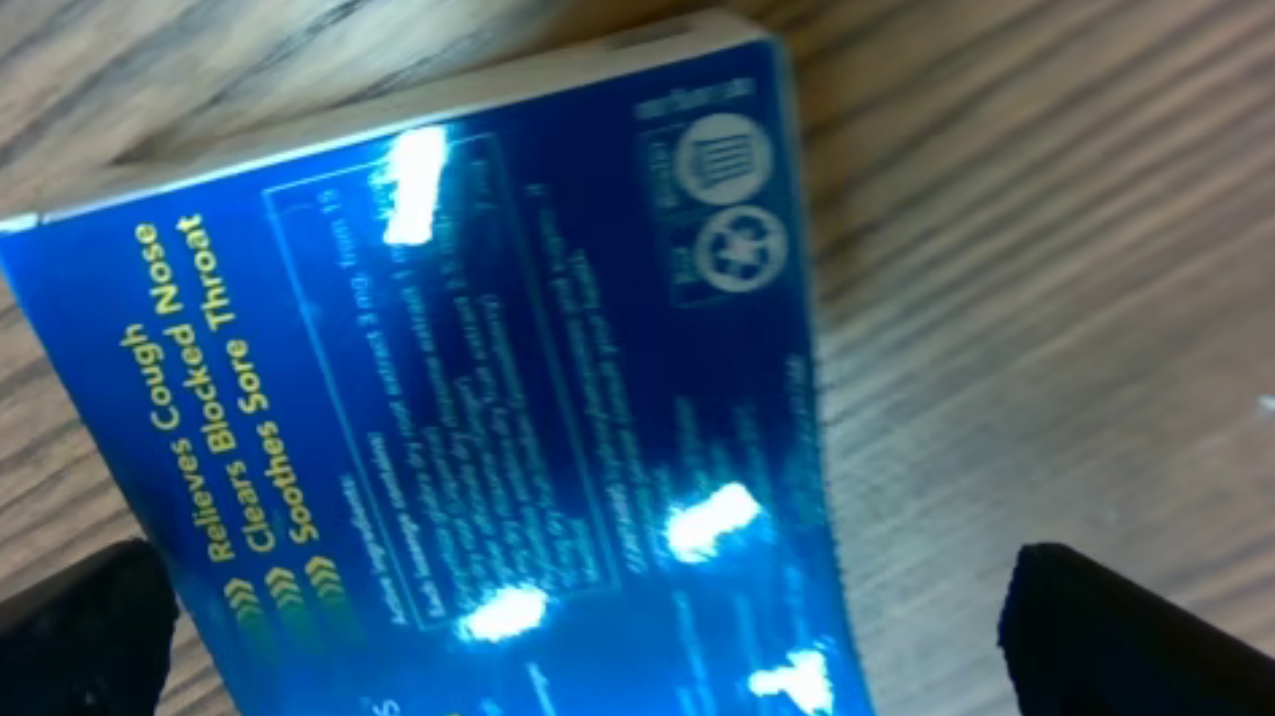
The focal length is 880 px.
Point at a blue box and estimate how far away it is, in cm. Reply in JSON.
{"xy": [425, 333], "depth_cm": 9.1}
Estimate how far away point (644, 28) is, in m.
0.107
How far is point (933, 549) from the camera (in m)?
0.140
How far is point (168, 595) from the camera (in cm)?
9.7
